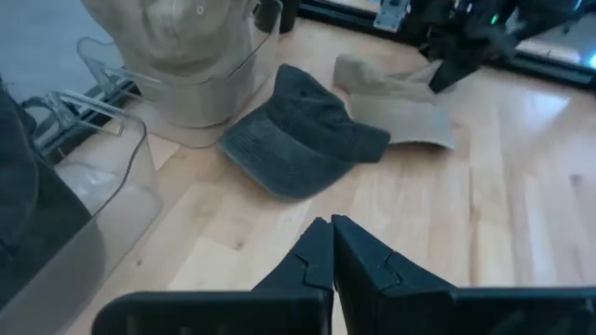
* **more distant of the point at 25,287 / the point at 442,276:** point at 442,276
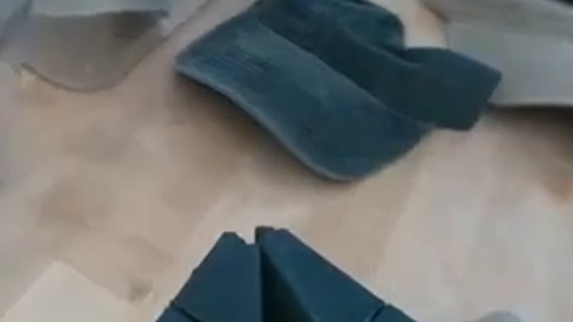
* **more distant of the point at 36,209 / the point at 538,163:** point at 538,163
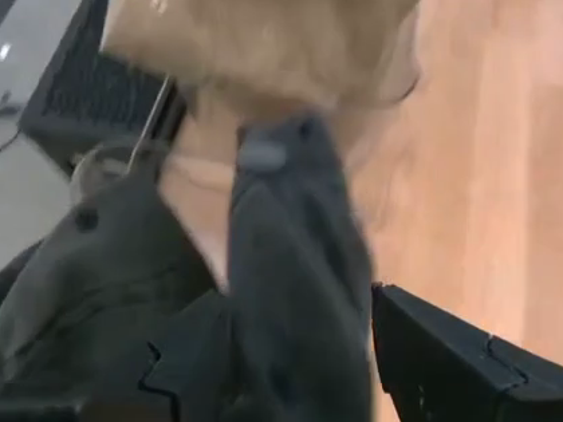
* **more distant of the point at 393,326 / the point at 182,164:** point at 182,164
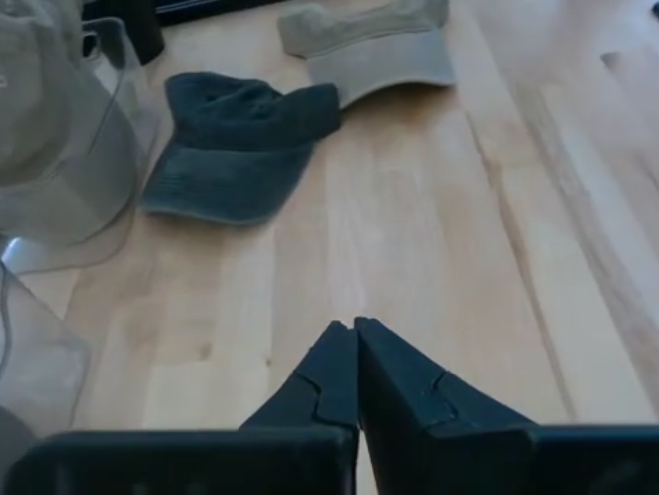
* **more distant of the point at 166,242 / the point at 455,371:** point at 166,242
